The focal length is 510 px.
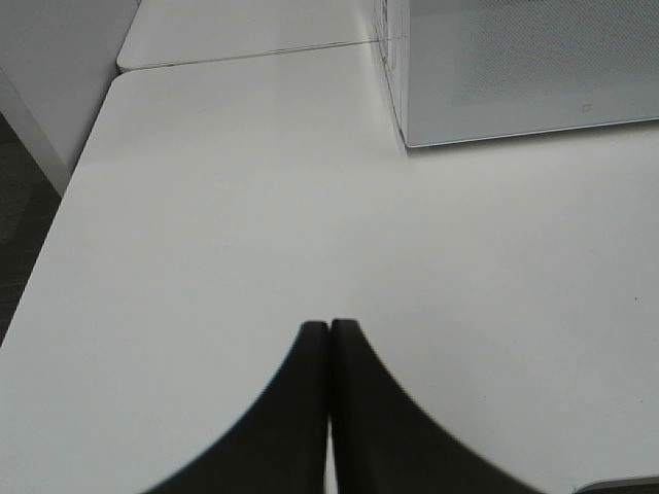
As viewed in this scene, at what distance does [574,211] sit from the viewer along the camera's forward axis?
18.36 inches

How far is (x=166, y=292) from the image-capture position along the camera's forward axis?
1.476 feet

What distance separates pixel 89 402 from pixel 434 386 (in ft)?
0.848

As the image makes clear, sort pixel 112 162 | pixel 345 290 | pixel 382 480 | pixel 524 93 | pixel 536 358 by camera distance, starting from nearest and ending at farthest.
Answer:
pixel 382 480
pixel 536 358
pixel 345 290
pixel 524 93
pixel 112 162

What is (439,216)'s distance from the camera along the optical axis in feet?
1.567

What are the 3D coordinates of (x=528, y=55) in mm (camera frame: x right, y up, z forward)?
(178, 150, 454)

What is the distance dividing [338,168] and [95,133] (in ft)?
1.017

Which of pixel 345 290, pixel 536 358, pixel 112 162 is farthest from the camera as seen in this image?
pixel 112 162

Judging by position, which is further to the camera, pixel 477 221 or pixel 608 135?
pixel 608 135

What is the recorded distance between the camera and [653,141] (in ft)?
1.696

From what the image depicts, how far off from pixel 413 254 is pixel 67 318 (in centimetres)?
30.6

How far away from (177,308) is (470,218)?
275 millimetres

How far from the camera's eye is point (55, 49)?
0.586m

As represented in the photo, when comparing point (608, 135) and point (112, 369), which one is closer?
point (112, 369)

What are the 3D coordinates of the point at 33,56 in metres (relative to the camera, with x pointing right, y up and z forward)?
(-0.312, 0.179, 0.544)

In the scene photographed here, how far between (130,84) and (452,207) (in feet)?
1.539

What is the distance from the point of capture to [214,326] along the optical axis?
42.1cm

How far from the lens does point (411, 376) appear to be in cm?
37.6

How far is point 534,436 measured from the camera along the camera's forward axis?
1.117 ft

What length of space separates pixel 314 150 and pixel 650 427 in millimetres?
385

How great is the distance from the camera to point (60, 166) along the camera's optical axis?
1.900 ft

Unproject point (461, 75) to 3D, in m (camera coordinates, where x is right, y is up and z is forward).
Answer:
(0.123, 0.136, 0.466)

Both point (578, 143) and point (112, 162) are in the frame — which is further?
point (112, 162)
